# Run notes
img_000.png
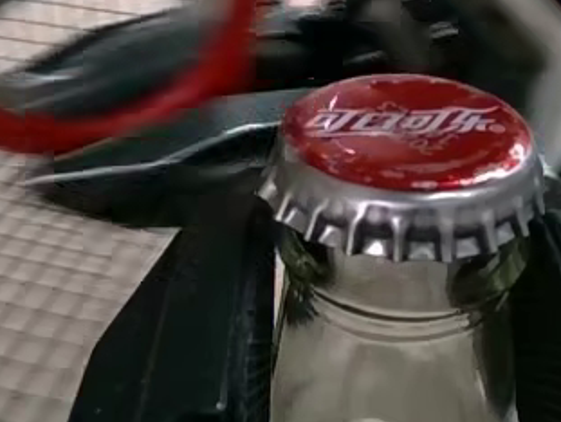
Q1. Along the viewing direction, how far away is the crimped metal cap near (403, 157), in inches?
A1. around 2.9 in

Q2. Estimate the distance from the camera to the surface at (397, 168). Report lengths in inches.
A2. around 2.8 in

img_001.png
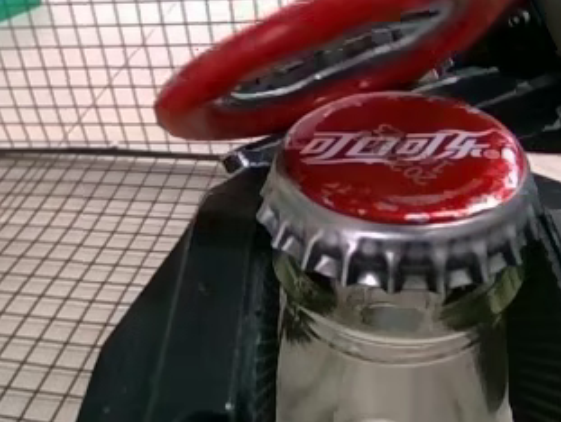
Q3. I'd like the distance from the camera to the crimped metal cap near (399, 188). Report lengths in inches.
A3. around 2.8 in

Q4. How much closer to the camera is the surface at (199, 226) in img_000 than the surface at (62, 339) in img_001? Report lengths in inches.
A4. 8.6 in

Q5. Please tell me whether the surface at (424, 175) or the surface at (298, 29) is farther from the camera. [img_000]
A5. the surface at (298, 29)

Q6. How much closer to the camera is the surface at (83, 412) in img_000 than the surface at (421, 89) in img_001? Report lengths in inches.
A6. 2.9 in

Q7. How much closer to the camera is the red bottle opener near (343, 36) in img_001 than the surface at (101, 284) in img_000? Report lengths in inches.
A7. 9.1 in

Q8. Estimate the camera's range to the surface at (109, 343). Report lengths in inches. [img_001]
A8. around 2.7 in

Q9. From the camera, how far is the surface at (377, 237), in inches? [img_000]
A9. around 2.8 in

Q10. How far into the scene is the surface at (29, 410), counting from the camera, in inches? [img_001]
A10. around 10.7 in

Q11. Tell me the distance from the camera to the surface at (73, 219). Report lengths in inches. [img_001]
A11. around 14.7 in

